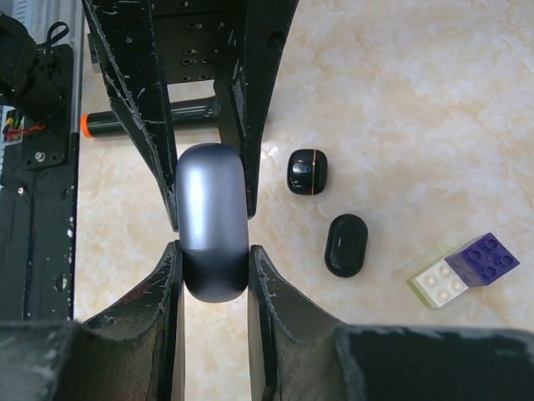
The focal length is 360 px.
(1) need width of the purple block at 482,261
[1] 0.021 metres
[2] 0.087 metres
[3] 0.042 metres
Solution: [3] 0.042 metres
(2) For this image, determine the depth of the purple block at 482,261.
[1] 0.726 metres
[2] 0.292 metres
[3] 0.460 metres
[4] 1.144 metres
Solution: [2] 0.292 metres
